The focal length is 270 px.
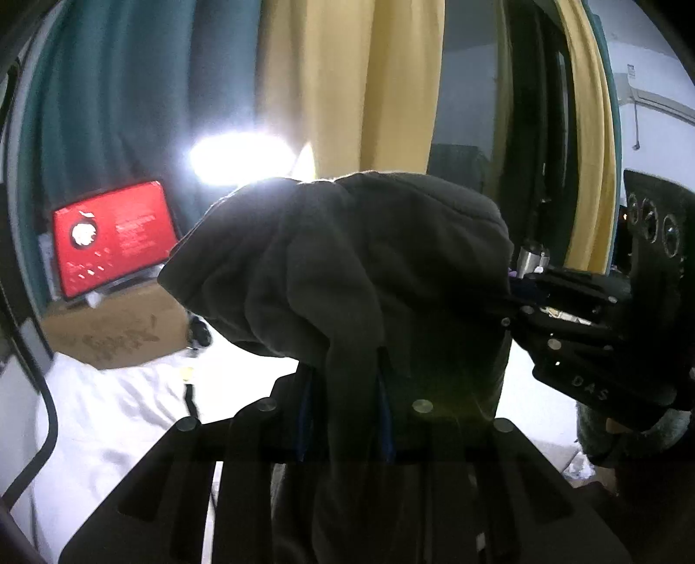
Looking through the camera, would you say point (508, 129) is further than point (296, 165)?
Yes

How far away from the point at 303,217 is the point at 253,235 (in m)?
0.025

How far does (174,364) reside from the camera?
367 mm

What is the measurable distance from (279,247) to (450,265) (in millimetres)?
79

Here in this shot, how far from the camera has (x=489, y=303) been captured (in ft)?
0.401

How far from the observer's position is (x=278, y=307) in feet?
0.357

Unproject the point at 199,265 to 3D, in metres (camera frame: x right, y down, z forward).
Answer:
(-0.071, -0.010, 0.116)

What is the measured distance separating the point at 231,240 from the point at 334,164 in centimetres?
43.5

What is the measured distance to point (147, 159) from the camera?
35.6cm

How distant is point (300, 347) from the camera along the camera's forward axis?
10.2 centimetres

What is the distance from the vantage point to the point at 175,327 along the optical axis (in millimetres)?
378

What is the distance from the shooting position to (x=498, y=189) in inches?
44.67

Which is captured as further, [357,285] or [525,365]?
[525,365]

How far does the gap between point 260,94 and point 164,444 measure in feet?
1.652

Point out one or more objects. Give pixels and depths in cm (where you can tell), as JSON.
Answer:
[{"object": "red screen", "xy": [113, 237]}, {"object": "cardboard box", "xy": [117, 330], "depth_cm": 29.9}]

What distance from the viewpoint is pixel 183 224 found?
0.411 metres

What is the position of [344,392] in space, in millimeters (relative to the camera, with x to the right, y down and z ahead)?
(-1, 37, 90)

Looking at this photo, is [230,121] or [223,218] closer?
[223,218]
